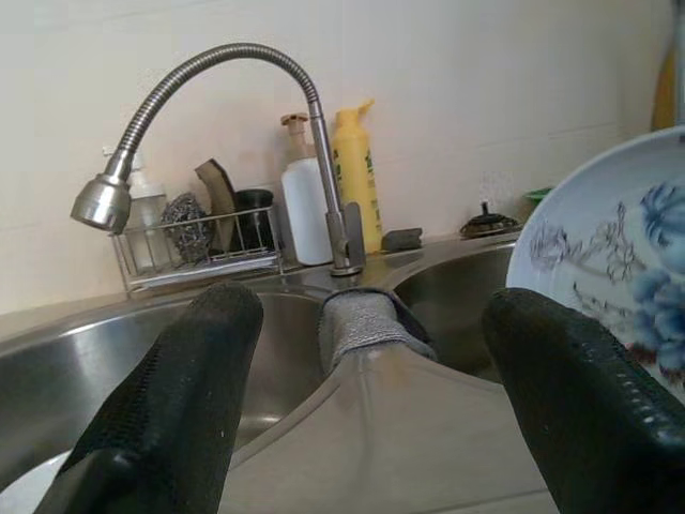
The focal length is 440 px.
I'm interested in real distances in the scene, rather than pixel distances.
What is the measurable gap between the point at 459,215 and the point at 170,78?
0.405 m

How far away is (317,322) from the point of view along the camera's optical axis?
41.1 centimetres

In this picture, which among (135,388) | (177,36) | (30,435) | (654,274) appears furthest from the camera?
(177,36)

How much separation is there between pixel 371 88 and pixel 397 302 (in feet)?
1.031

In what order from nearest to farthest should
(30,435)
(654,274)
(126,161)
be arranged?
(654,274) < (126,161) < (30,435)

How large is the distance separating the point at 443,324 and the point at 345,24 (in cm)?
39.1

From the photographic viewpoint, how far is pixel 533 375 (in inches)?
3.16

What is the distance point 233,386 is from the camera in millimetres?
83

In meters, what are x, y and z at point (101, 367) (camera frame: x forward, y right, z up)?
(0.466, -0.264, -0.120)

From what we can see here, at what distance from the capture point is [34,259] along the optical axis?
0.577 m

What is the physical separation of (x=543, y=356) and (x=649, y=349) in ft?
0.856

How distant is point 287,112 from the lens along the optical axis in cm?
56.9

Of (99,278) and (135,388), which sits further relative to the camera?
(99,278)

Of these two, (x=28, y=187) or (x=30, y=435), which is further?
(x=28, y=187)

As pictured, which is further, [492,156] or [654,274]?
[492,156]

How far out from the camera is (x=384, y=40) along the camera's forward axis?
0.559m

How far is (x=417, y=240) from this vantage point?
0.578m

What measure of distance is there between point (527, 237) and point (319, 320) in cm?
19.5

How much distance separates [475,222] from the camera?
23.03 inches

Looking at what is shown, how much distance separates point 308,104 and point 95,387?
1.231 feet

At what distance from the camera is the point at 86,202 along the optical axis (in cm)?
33.3

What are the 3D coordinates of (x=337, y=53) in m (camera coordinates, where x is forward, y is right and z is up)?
(0.557, -0.012, 0.260)

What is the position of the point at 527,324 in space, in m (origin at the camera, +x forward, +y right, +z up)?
(0.084, 0.035, -0.013)
